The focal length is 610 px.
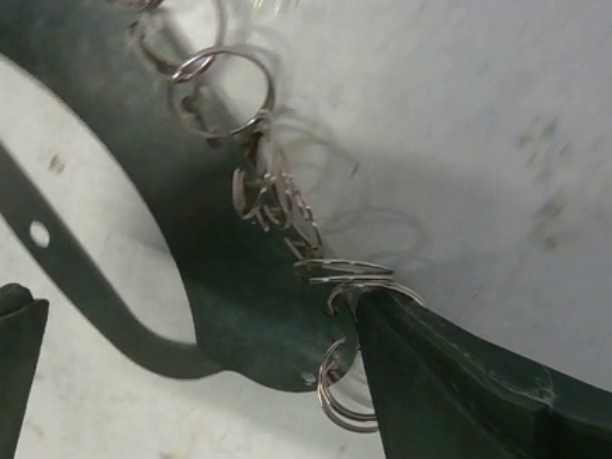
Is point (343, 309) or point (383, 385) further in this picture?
point (343, 309)

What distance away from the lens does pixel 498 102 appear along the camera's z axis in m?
0.127

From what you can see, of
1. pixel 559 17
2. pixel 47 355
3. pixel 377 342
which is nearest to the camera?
pixel 559 17

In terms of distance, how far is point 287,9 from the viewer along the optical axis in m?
0.128

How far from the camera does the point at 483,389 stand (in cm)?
8.8

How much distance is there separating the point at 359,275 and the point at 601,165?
5.6 centimetres

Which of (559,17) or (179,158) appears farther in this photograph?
(179,158)

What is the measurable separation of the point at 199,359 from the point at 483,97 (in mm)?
107

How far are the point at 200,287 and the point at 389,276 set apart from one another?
0.169 feet

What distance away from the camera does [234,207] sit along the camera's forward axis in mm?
153

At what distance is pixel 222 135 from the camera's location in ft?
0.475

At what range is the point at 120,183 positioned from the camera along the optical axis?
6.24 inches

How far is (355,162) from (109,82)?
2.48 inches

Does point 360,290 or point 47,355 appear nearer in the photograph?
point 360,290

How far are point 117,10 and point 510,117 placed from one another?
8.9 centimetres

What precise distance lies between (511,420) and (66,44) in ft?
0.411

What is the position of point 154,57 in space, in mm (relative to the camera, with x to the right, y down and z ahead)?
(-36, -40, 139)

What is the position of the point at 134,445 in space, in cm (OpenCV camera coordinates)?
(-6.0, 7.6, 20.9)

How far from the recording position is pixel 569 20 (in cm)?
11.8

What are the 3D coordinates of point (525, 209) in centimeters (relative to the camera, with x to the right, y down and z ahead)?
(4.5, -0.4, 13.6)

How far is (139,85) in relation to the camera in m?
0.143

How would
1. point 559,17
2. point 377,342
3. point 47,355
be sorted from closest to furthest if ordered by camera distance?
point 559,17, point 377,342, point 47,355

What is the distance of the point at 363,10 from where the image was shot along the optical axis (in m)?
0.125
